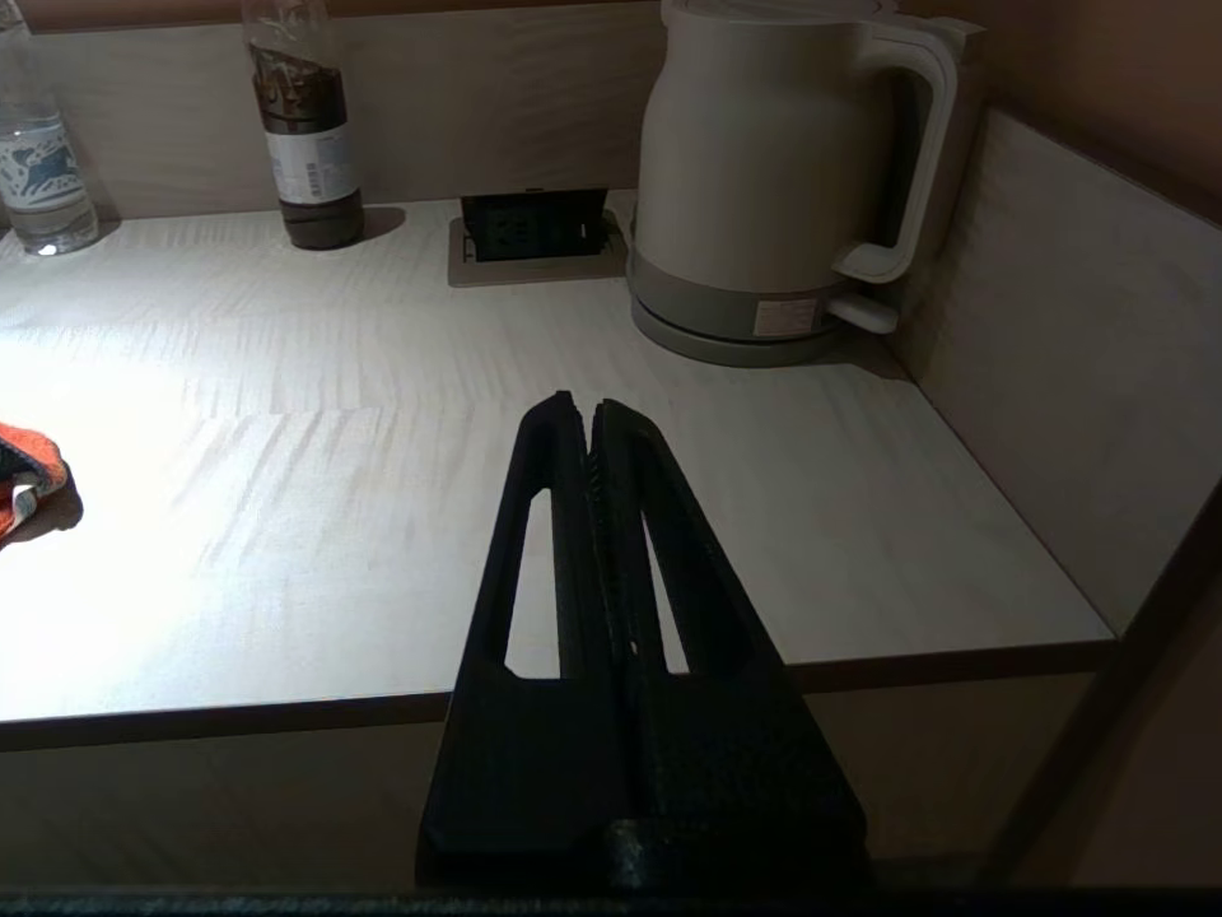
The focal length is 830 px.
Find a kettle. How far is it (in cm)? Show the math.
Location: (760, 263)
Edges: (641, 164), (952, 198)
Size in the image = sqrt((952 - 641)^2 + (198 - 164)^2) = 313 px
Real size: about 16.9 cm
Distance = focal length * real size / size in the image = 830 * 16.9 / 313 = 44.8 cm
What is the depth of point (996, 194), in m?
0.385
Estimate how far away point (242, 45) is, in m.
0.643
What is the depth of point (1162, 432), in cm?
30.6
